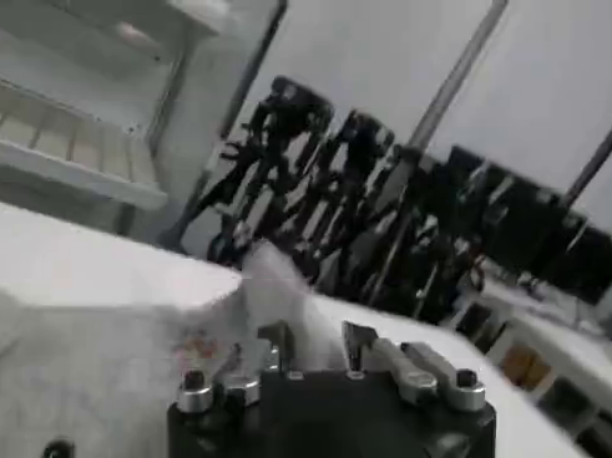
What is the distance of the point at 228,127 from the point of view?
2.332 feet

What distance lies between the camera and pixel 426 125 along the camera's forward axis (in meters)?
1.81

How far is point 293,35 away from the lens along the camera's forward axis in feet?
4.45

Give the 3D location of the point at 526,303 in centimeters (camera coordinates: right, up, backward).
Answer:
(86.2, -29.1, -162.8)

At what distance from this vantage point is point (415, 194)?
1341mm

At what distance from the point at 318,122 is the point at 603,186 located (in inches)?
86.60

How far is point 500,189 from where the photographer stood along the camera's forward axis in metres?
1.67

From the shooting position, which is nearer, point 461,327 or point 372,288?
point 372,288

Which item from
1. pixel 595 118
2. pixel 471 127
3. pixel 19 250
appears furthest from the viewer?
pixel 595 118

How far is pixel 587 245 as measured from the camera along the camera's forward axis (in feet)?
6.12

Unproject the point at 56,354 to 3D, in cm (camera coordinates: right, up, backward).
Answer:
(-16.8, -8.4, -26.9)

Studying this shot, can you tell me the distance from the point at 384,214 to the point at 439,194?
0.18 m

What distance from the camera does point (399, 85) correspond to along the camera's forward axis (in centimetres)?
165.2

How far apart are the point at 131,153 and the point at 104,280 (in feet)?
2.21

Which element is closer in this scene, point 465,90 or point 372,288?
point 372,288

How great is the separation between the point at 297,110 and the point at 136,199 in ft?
1.41

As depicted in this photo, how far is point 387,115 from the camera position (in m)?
1.69

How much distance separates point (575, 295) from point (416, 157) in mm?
1220

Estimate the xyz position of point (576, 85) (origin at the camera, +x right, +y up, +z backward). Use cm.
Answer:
(136.8, 72.9, -212.3)

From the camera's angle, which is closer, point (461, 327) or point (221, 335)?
point (221, 335)

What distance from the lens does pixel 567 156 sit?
2.37 meters

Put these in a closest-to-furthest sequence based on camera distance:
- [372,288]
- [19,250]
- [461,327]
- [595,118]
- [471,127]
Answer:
[19,250], [372,288], [461,327], [471,127], [595,118]

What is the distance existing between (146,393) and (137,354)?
0.04 m
